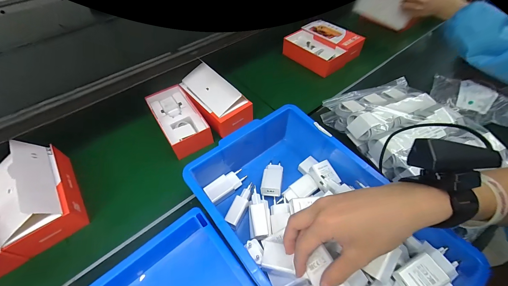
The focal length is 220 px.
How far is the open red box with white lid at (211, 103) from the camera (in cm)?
51.9
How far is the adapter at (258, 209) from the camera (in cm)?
35.5
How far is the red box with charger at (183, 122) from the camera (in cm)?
51.9
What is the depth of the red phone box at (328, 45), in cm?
68.7
